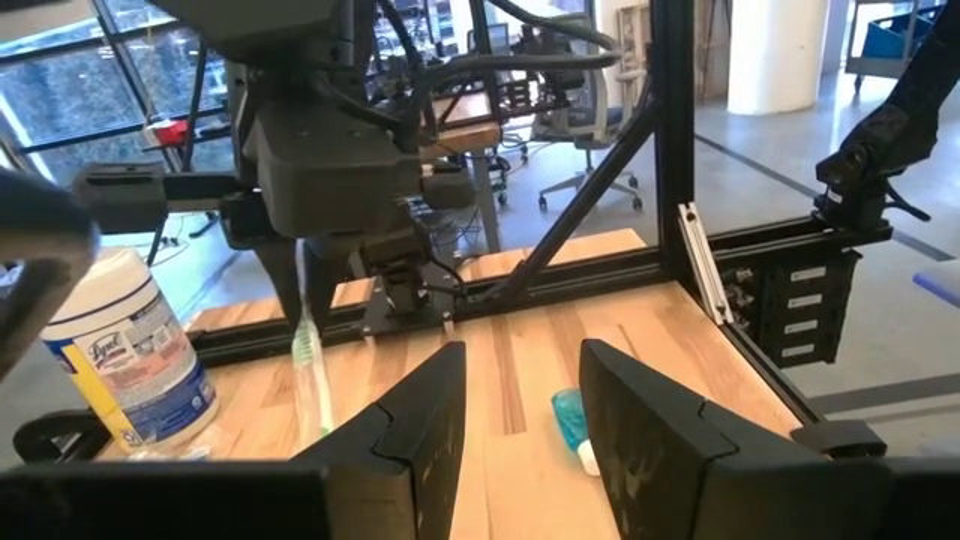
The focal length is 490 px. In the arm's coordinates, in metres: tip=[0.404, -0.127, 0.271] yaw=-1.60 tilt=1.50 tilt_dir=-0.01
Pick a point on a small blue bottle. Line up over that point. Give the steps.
Small blue bottle: pixel (570, 420)
Going straight down, the gripper lands: below the image
Gap right in the image ≈ 0.025 m
Gap up in the image ≈ 0.254 m
Image right, in the arm's axes = (cos(yaw), sin(yaw)) = (cos(-1.60), sin(-1.60)) = (-0.029, -1.000)
Image up, in the arm's axes = (-sin(yaw), cos(yaw)) = (1.000, -0.029)
Move = gap right · image right + gap up · image up = 0.025 · (-0.029, -1.000) + 0.254 · (1.000, -0.029) = (0.253, -0.032) m
New position = tip + move = (0.404, -0.127) + (0.253, -0.032) = (0.657, -0.159) m
Distance to move = √(0.253² + (-0.032)²) = 0.255 m
Already lined up (within 0.02 m)? 0.255 ≥ 0.02, so no
